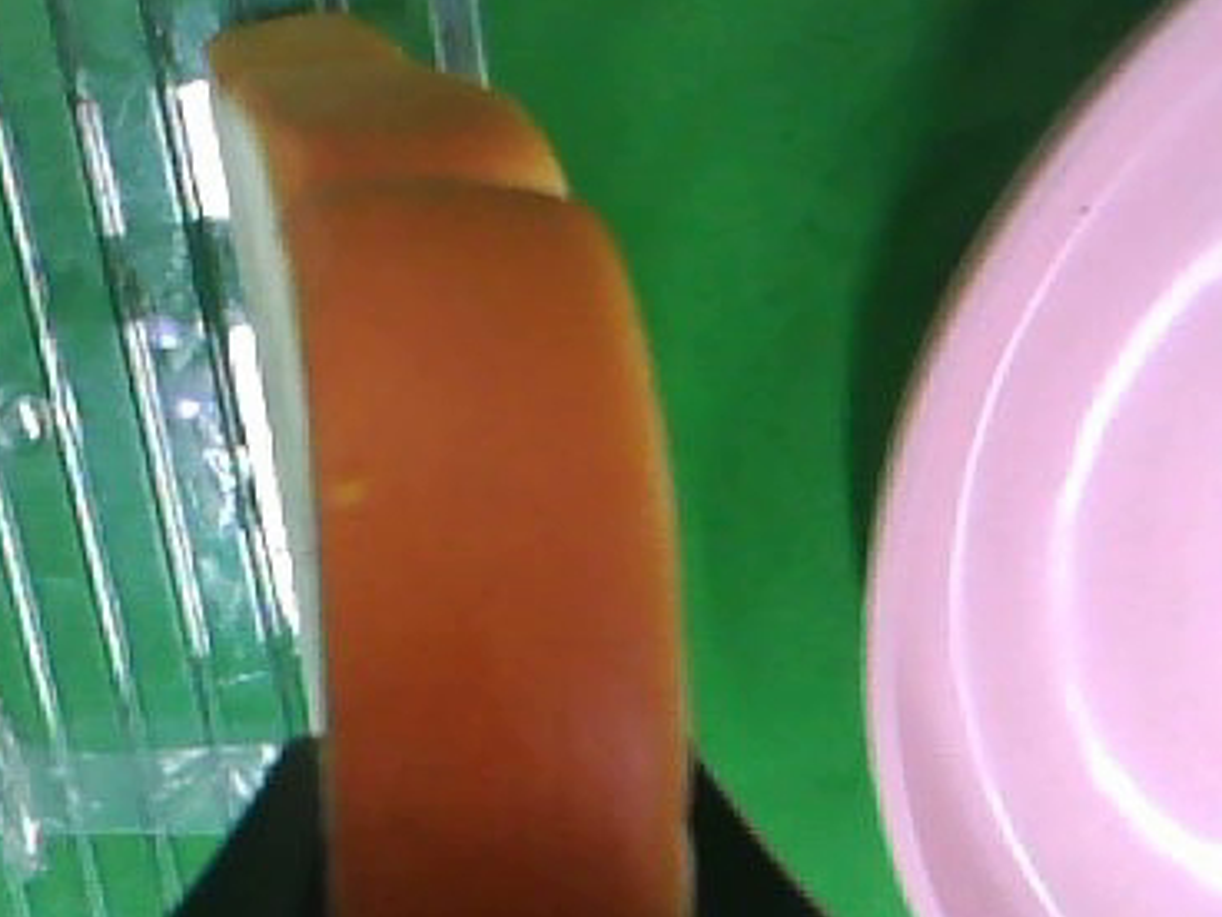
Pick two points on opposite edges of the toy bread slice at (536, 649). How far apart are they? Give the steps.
True span ≈ 1.9 cm
Edge pixels: (323, 673), (679, 633)
Apparent span = √((679 - 323)² + (673 - 633)²) = 358 px
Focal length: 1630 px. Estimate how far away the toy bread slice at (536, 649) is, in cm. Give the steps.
Distance = focal length × true span / apparent span = 1630 × 1.9 / 358 = 8.7 cm
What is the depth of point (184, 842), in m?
0.233
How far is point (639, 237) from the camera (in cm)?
20.8
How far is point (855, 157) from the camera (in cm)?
20.4
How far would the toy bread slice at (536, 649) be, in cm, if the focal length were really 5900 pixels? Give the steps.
Distance = focal length × true span / apparent span = 5900 × 1.9 / 358 = 31.3 cm
